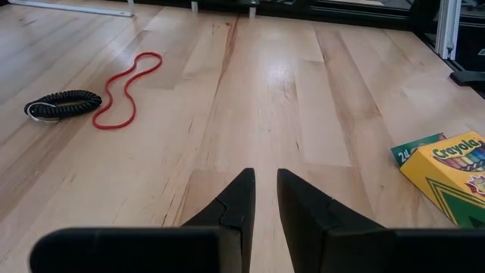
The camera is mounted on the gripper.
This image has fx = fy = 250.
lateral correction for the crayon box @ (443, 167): Right
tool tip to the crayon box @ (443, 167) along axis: 7 cm
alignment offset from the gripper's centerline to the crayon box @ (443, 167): 14 cm to the right / 3 cm down
